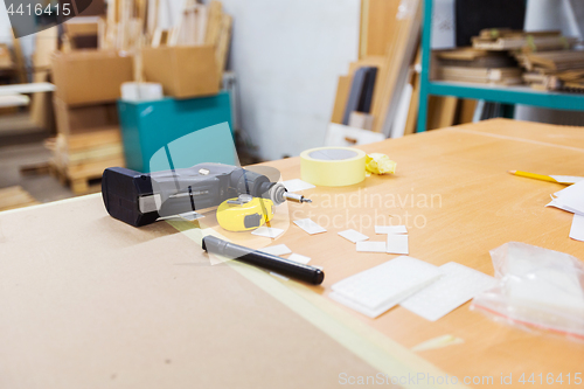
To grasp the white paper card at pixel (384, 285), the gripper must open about 7.6 centimeters.
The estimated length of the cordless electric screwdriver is 27.6 centimeters.
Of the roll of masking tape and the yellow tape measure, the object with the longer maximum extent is the roll of masking tape.
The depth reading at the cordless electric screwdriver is 79.5 centimeters.
